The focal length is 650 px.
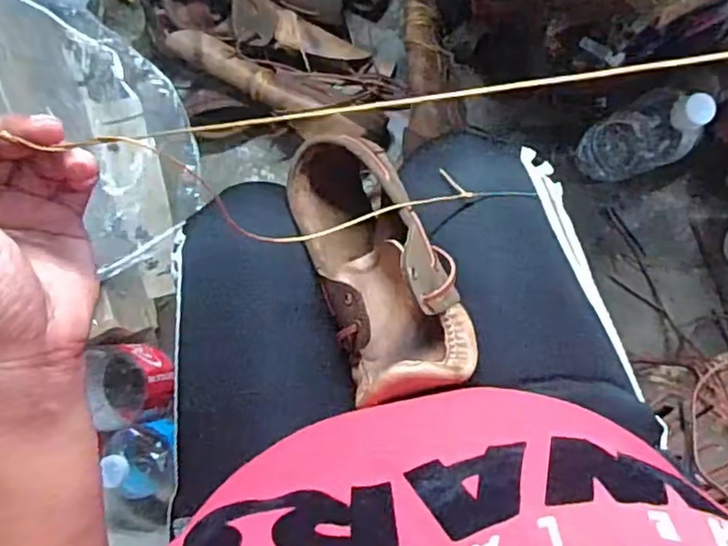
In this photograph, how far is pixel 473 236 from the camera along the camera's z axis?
1.505ft

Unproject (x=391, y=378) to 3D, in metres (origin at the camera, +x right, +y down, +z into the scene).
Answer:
(0.017, 0.065, 0.397)

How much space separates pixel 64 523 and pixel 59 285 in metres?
0.115

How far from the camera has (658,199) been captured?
2.732 feet

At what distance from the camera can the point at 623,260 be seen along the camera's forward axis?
2.720ft

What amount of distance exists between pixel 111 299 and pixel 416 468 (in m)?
0.524

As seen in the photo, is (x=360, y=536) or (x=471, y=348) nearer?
(x=360, y=536)

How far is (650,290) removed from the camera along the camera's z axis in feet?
2.695

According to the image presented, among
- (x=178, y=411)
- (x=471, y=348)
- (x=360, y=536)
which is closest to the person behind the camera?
(x=360, y=536)

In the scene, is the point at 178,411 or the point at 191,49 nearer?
the point at 178,411

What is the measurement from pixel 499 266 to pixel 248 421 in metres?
0.224

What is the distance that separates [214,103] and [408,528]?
0.763 meters

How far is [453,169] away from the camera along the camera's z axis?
1.558 feet

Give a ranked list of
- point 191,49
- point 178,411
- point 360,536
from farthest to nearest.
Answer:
point 191,49
point 178,411
point 360,536

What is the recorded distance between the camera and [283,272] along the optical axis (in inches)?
19.99

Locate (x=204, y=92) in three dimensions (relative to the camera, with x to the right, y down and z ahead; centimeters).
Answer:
(-22.3, -25.2, 91.7)

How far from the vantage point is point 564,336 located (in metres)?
0.450

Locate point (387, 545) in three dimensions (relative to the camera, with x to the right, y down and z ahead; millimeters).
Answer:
(10, 110, 260)

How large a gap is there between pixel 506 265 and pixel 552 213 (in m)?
0.063

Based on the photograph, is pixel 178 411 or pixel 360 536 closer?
pixel 360 536

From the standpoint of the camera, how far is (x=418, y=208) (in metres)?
0.455

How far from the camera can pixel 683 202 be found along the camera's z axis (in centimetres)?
82.7

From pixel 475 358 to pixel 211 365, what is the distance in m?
0.211
